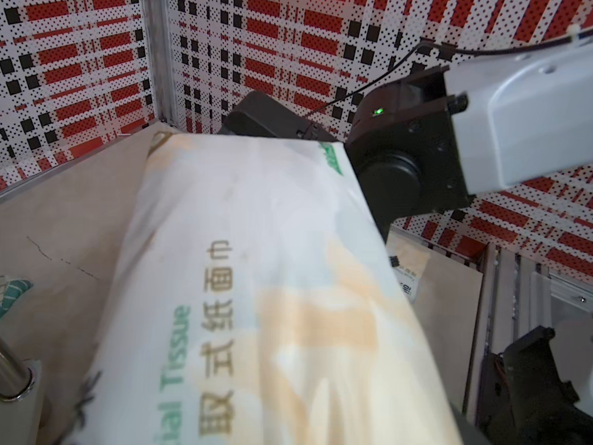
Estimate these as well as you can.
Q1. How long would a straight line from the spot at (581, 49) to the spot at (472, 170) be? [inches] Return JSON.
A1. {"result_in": 2.7}

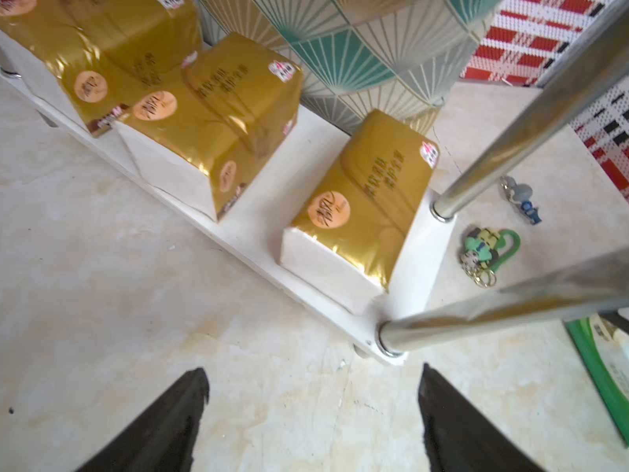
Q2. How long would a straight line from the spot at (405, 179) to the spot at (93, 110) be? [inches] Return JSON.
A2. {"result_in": 11.3}

